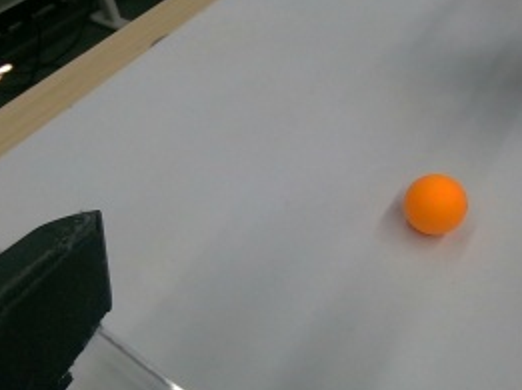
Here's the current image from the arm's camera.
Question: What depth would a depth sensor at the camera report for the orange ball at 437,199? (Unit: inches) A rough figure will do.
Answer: 11

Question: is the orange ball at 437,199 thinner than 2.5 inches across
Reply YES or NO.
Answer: YES

